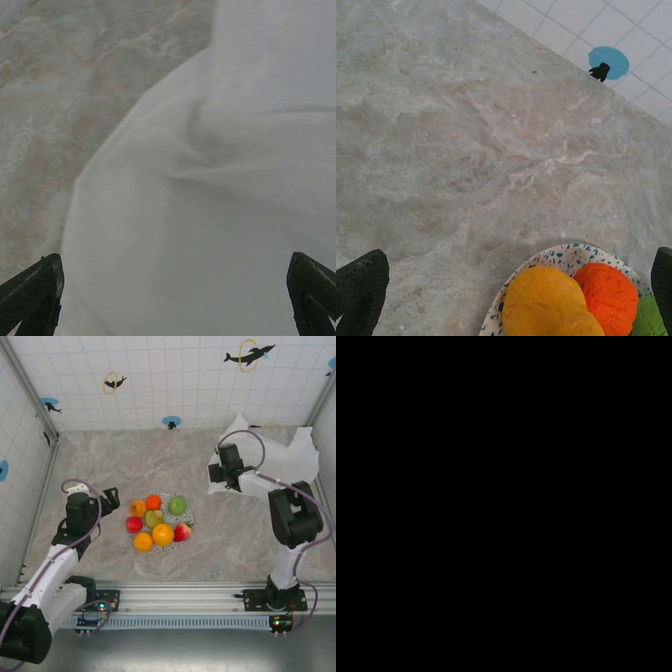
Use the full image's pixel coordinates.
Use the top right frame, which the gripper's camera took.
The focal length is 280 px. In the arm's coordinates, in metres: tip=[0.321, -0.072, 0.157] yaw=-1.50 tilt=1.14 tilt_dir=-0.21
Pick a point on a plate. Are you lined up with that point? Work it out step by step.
Plate: at (563, 250)
Spot straight below the gripper: (415, 308)
Error right in the image ≈ 0.136 m
Error up in the image ≈ 0.061 m
Image right, in the arm's axes = (cos(yaw), sin(yaw)) = (cos(-1.50), sin(-1.50)) = (0.071, -0.997)
Image up, in the arm's axes = (-sin(yaw), cos(yaw)) = (0.997, 0.071)
Move = error right * image right + error up * image up = 0.136 * (0.071, -0.997) + 0.061 * (0.997, 0.071) = (0.070, -0.131) m
Target = tip + move = (0.321, -0.072) + (0.070, -0.131) = (0.391, -0.203) m
Distance to move = sqrt(0.070^2 + (-0.131)^2) = 0.149 m
Lined up (within 0.02 m)? 0.149 >= 0.02, so no
